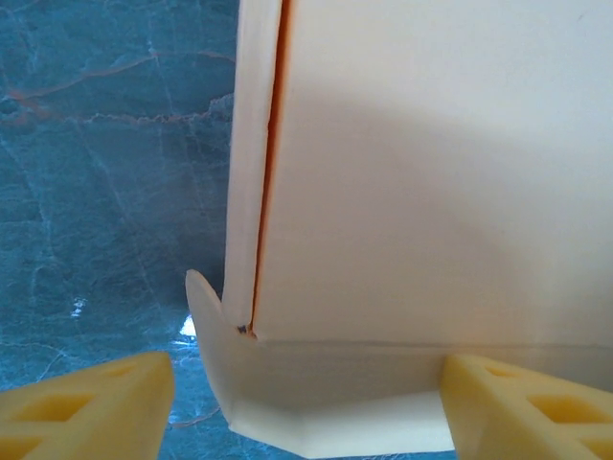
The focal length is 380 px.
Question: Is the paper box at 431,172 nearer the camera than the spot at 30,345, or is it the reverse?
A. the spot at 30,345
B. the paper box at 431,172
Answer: B

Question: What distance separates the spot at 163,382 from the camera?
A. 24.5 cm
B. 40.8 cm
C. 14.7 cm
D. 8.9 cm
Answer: D

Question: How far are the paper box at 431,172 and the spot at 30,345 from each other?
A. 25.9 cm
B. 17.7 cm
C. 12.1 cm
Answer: C

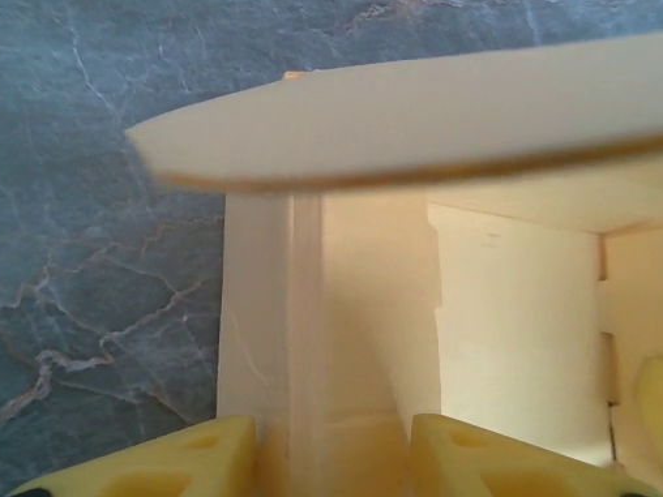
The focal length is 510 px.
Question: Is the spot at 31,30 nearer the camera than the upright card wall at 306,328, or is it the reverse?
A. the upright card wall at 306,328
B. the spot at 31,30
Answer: A

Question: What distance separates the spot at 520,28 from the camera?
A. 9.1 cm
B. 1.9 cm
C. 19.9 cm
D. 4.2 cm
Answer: C

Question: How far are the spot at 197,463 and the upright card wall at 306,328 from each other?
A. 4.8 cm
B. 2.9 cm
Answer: B

